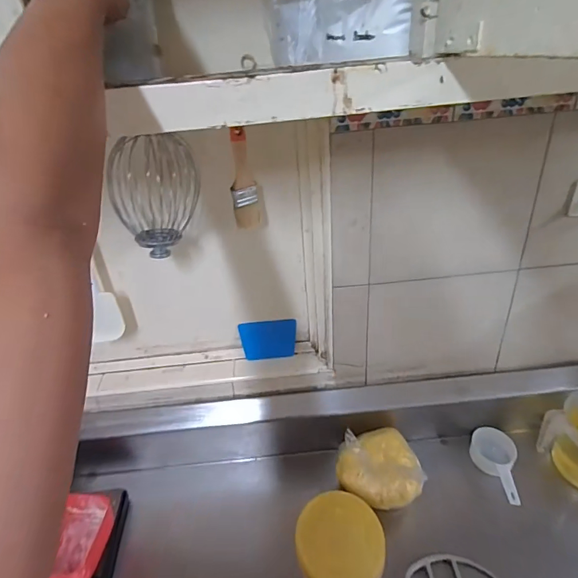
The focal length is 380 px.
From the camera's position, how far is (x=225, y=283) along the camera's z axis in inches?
32.40

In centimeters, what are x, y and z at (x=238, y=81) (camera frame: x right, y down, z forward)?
(-4.7, -19.1, 33.0)

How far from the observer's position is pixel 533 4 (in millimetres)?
226

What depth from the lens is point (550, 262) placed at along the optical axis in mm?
752

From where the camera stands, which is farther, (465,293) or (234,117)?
(465,293)

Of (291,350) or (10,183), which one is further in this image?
(291,350)

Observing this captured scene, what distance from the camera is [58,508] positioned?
17.1cm

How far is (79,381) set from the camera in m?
0.19

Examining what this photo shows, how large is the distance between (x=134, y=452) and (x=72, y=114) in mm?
895

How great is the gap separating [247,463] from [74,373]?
0.87 m

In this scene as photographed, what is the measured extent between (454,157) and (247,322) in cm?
53.7

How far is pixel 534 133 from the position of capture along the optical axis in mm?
610

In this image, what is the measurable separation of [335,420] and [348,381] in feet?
0.30

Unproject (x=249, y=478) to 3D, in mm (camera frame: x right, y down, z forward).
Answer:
(-92, 425, 940)

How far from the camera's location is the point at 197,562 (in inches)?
31.48

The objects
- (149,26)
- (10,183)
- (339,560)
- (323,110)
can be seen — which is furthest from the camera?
(339,560)

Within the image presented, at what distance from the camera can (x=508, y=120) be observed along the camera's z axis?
1.951ft

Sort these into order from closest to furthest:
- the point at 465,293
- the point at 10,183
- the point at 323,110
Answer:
the point at 10,183 < the point at 323,110 < the point at 465,293

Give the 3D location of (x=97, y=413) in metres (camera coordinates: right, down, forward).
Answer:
(-0.429, 0.270, 0.894)

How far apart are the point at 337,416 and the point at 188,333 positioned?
38.6 centimetres

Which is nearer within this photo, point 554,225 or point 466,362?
point 554,225

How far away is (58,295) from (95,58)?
0.20m

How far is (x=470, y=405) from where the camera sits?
93.3 cm
